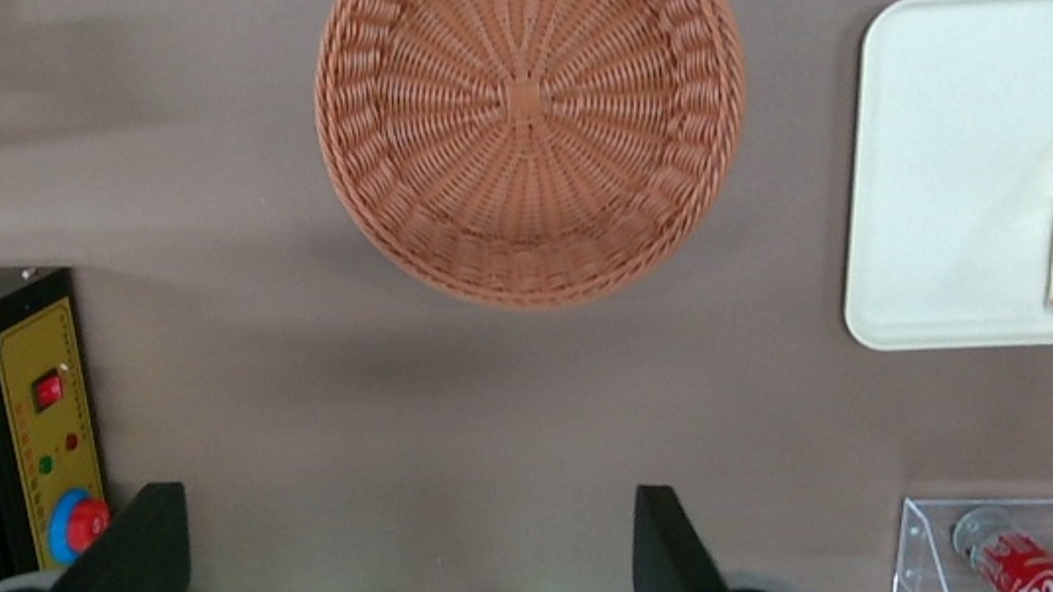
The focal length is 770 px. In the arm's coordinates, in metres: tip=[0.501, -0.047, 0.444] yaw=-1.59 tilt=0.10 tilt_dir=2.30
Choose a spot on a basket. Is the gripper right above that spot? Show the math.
Basket: pixel (532, 73)
Spot straight below the gripper: (495, 189)
Error right in the image ≈ 0.026 m
Error up in the image ≈ 0.086 m
Image right, in the arm's axes = (cos(yaw), sin(yaw)) = (cos(-1.59), sin(-1.59)) = (-0.019, -1.000)
Image up, in the arm's axes = (-sin(yaw), cos(yaw)) = (1.000, -0.019)
Move = error right * image right + error up * image up = 0.026 * (-0.019, -1.000) + 0.086 * (1.000, -0.019) = (0.086, -0.028) m
Target = tip + move = (0.501, -0.047) + (0.086, -0.028) = (0.587, -0.075) m
Length of the move = sqrt(0.086^2 + (-0.028)^2) = 0.090 m
Lined up (within 0.02 m)? 0.090 >= 0.02, so no
